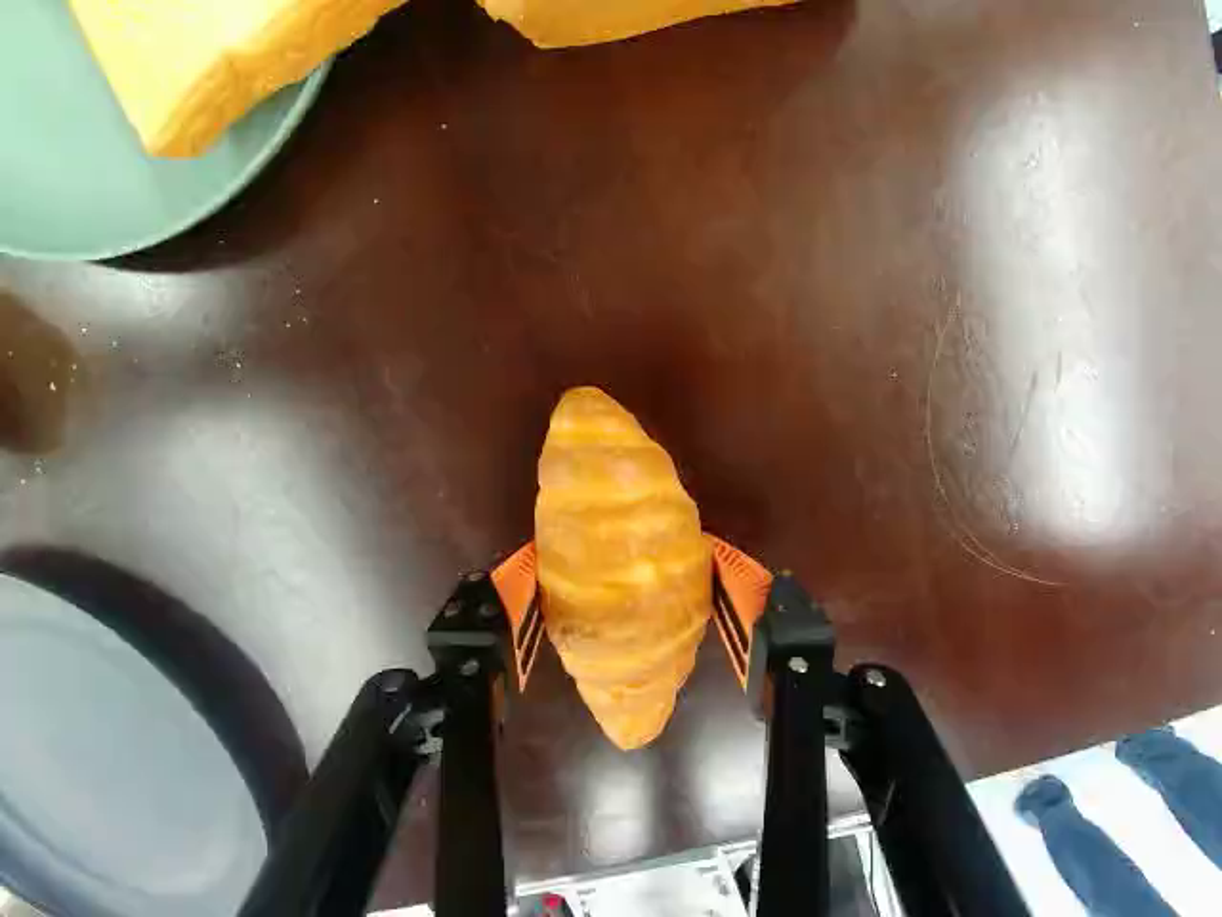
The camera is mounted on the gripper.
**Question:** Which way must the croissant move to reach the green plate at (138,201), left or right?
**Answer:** Left.

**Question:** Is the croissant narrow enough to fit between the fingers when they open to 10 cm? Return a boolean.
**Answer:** True

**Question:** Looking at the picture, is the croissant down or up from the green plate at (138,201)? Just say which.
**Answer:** Down.

